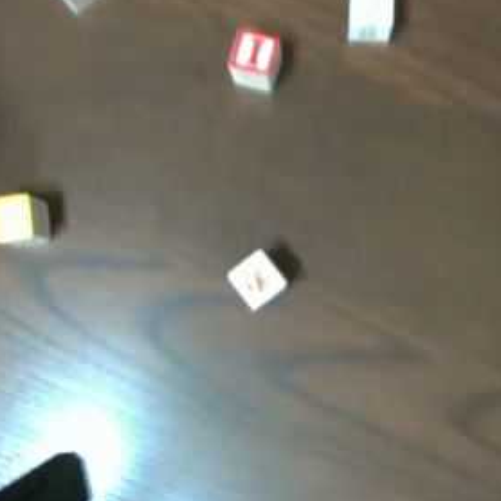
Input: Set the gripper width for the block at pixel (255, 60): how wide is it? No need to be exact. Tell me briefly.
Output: The block at pixel (255, 60) has a width of 3 cm.
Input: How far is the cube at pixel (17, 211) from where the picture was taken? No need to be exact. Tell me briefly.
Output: The cube at pixel (17, 211) sits 40 cm from the camera.
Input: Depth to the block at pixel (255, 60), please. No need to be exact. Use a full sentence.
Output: The distance from the camera to the block at pixel (255, 60) is 41 cm.
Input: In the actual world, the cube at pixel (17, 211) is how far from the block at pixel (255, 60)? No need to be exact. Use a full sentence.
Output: The Euclidean distance from the cube at pixel (17, 211) to the block at pixel (255, 60) measures 20 cm.
